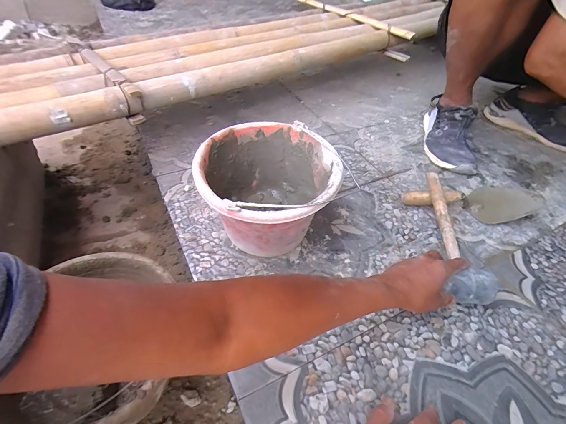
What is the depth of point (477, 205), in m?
0.64
